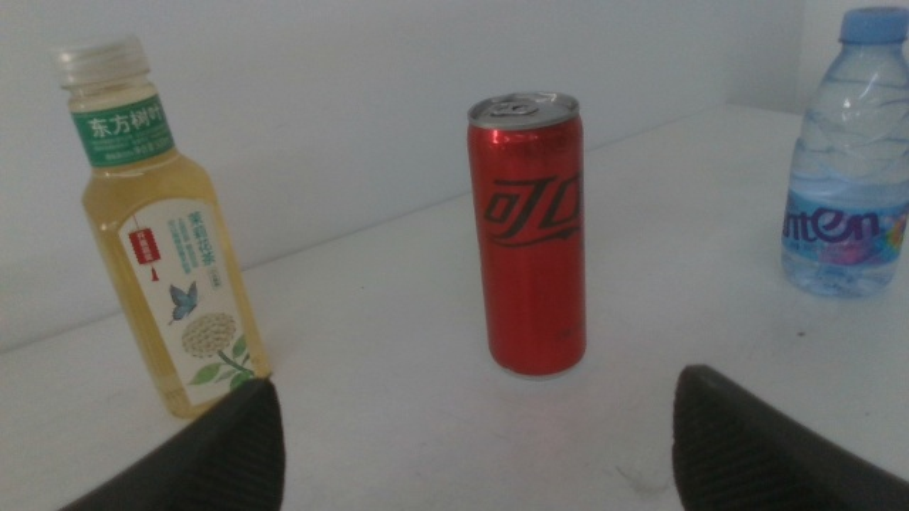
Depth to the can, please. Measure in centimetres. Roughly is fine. 31 cm
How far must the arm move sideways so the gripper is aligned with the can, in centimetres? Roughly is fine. 3 cm right
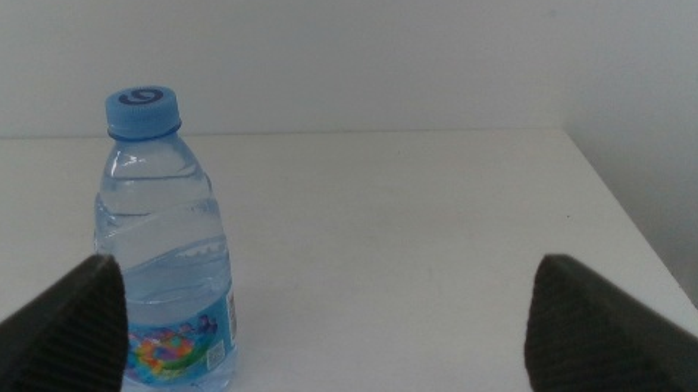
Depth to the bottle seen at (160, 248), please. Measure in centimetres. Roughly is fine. 31 cm
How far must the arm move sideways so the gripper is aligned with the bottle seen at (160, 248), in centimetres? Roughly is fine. 7 cm left
